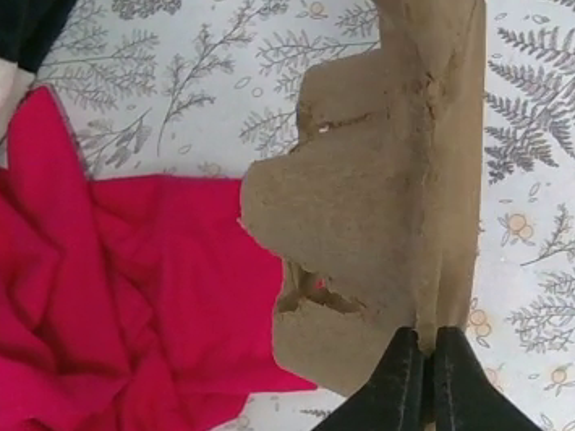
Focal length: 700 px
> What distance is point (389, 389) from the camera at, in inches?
4.0 in
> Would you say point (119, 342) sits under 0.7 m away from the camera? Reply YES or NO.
YES
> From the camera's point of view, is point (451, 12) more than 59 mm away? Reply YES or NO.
YES
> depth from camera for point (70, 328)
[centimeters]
44.0 cm
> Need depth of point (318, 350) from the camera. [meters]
0.177 m
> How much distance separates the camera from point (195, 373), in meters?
0.450 m
